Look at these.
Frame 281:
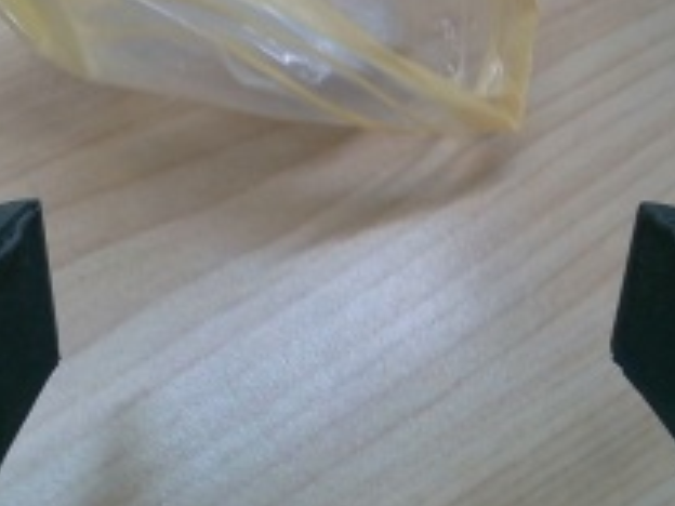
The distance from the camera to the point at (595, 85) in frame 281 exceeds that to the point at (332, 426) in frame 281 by 0.045 metres.
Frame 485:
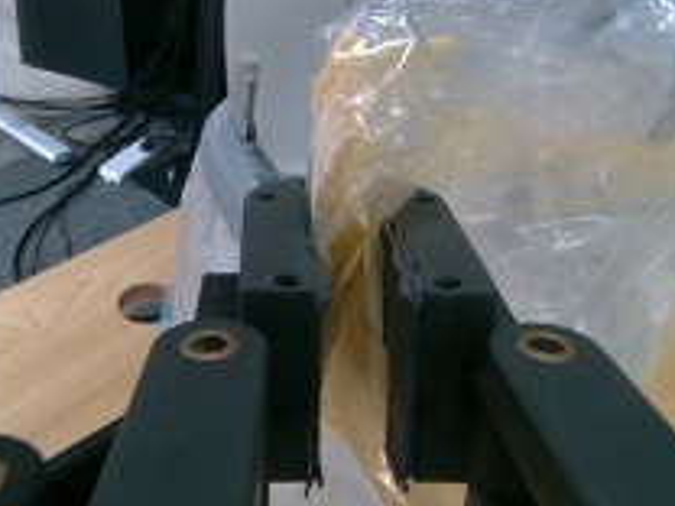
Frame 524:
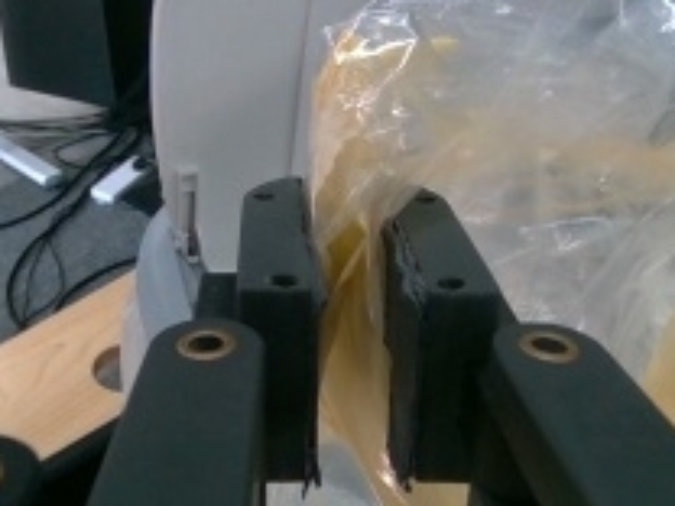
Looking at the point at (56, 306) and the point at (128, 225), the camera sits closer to the point at (56, 306).
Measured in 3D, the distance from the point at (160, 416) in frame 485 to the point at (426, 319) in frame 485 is 0.032 metres.
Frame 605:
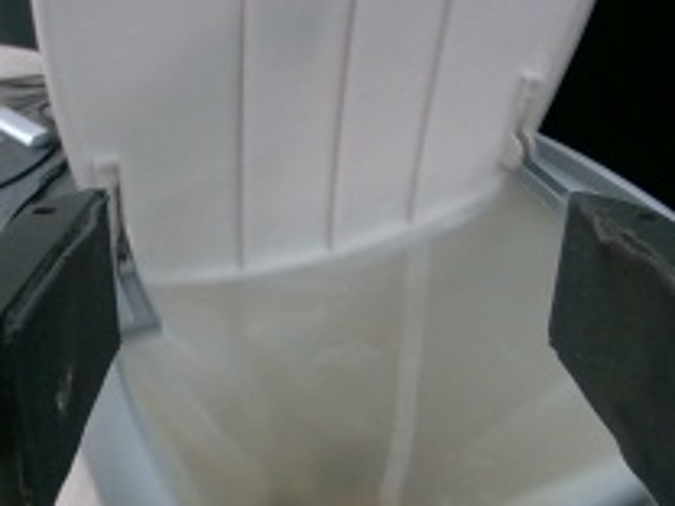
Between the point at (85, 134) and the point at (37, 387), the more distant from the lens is the point at (85, 134).
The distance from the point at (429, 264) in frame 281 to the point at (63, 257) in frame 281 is 0.074 metres.
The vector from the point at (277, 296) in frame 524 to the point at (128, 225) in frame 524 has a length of 1.686 metres.
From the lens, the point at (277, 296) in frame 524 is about 0.084 metres away.
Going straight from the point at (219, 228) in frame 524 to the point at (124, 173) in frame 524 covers 1.691 metres.
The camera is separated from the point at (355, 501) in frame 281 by 0.121 metres.
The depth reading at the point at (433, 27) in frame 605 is 0.211 metres.
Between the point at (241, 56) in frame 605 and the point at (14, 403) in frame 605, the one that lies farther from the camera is the point at (241, 56) in frame 605.
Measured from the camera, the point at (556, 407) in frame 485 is 0.068 metres away.
